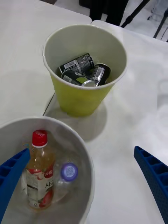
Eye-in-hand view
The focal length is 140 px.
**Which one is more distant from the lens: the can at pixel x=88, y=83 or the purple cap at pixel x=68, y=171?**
The can.

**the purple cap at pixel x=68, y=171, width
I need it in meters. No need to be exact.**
0.03 m.

